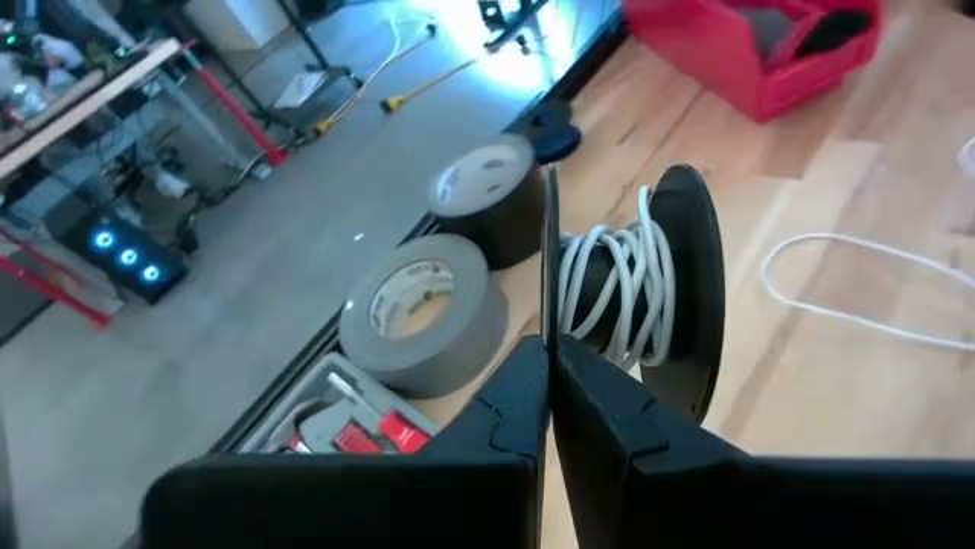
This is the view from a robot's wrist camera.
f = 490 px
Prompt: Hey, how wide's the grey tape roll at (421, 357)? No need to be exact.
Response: 12 cm

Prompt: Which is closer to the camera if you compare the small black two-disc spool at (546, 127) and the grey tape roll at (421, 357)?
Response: the grey tape roll

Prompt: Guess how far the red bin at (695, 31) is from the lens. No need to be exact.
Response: 47 cm

